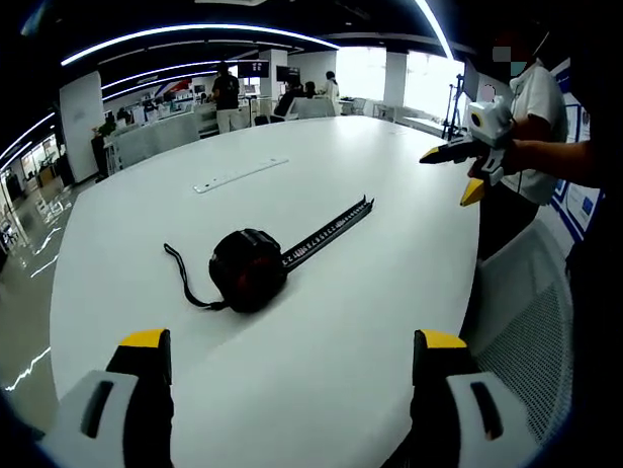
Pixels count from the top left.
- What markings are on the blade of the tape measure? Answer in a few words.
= Pale numbers and graduation marks
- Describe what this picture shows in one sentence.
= A black tape measure and a flat ruler-like strip lie on a white table in an office, with gripper fingers in the foreground and a person at the right holding another gripper.
- Report the depth value at the spot at pixel (155,252). Give it in m.
= 0.297
- Need depth of the point at pixel (250,269) from the camera. Give it in m.
= 0.214
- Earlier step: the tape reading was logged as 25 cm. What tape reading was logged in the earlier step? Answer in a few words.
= 25 cm
- What distance is there between the spot at pixel (322,312) and the point at pixel (250,269) (m)?
= 0.101
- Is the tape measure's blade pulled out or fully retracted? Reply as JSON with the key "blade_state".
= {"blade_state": "pulled out"}
